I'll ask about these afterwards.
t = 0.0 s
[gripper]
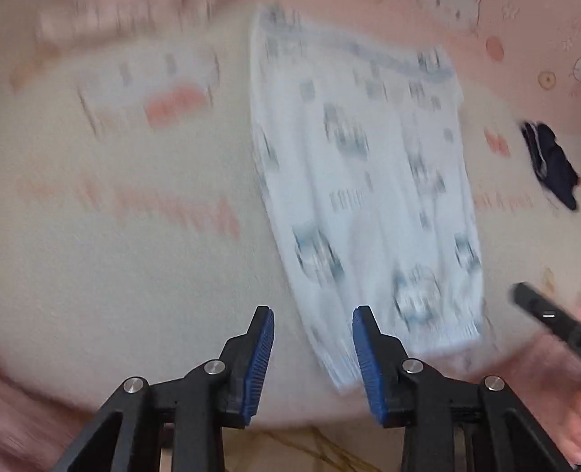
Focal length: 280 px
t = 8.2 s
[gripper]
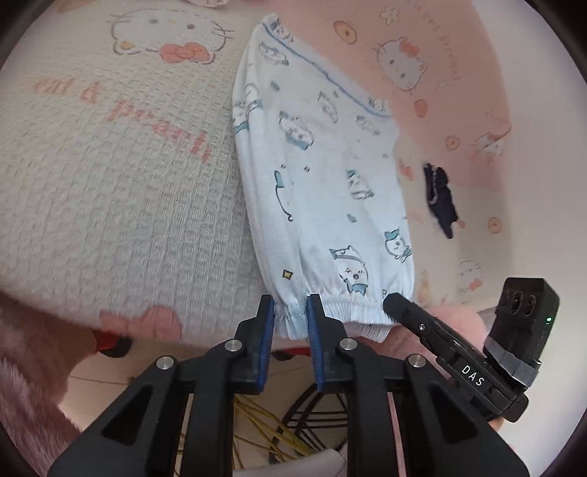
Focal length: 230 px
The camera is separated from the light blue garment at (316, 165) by 21.7 cm.
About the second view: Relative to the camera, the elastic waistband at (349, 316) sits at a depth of 17.9 cm.
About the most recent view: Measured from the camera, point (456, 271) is 55.7 cm away.
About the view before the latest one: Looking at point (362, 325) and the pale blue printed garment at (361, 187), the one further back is the pale blue printed garment at (361, 187).
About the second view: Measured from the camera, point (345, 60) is 29.1 cm away.
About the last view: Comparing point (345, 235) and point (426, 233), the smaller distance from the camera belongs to point (345, 235).
